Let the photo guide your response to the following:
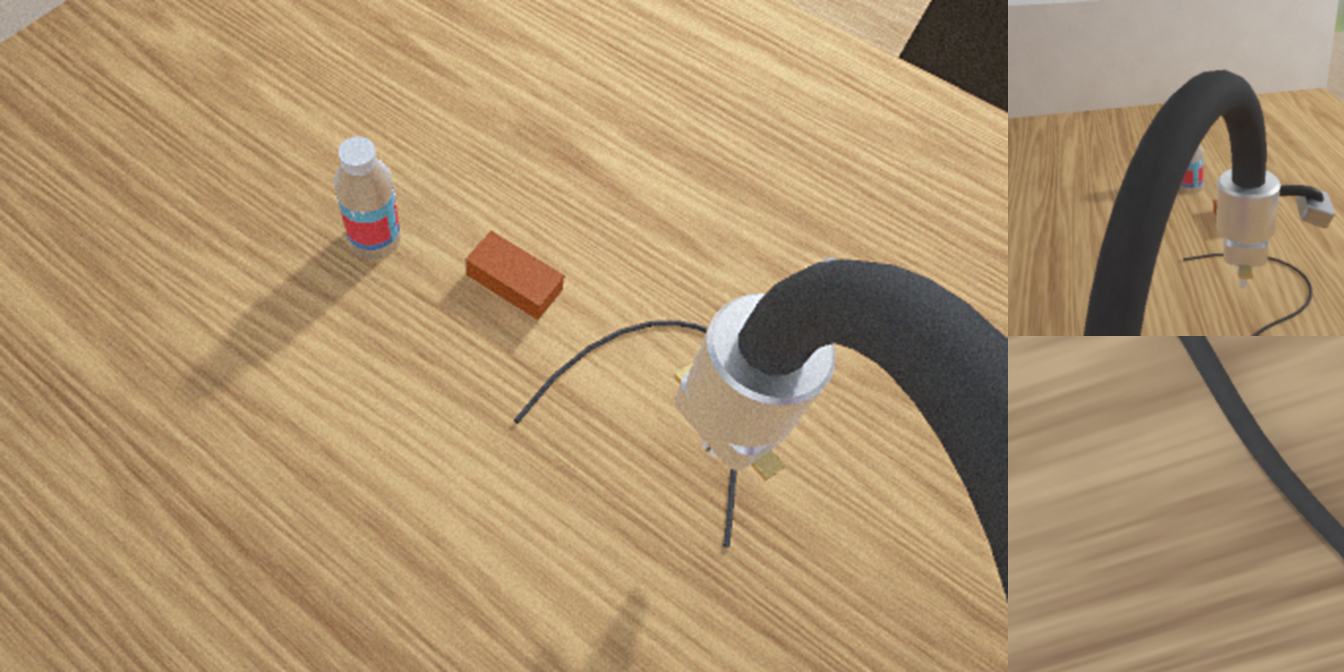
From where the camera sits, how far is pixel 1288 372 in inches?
6.89

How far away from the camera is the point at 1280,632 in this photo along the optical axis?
7.65 inches

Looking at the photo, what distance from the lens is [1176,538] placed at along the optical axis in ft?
0.611

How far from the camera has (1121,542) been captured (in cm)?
18.6

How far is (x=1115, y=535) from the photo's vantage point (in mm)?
185

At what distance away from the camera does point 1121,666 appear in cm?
19.6

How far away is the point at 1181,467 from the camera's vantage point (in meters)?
0.181

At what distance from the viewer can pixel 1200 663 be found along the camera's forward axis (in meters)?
0.196

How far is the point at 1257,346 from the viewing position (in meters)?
0.173
